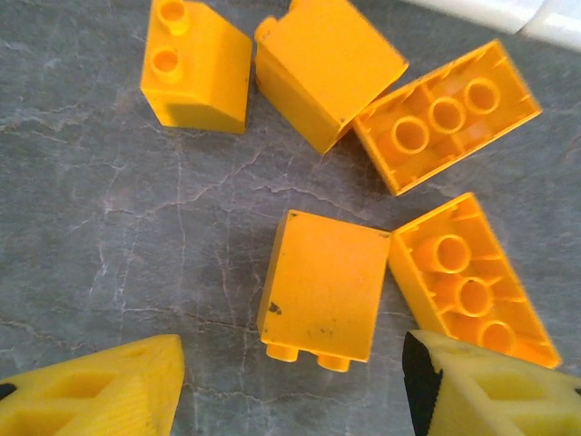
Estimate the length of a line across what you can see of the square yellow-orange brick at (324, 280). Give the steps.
Actual span ~ 3.8 cm
Edge pixels: (310, 351), (336, 220)
Span in pixels = sqrt((336 - 310)**2 + (351 - 220)**2) = 134 px
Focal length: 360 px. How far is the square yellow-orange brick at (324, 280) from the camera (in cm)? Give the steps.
Depth = focal length * actual span / span in pixels = 360 * 3.8 / 134 = 10.2 cm
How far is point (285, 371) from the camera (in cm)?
12.9
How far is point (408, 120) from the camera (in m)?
0.12
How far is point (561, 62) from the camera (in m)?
0.16
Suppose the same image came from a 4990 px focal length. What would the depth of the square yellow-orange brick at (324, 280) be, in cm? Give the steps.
Depth = focal length * actual span / span in pixels = 4990 * 3.8 / 134 = 141.5 cm
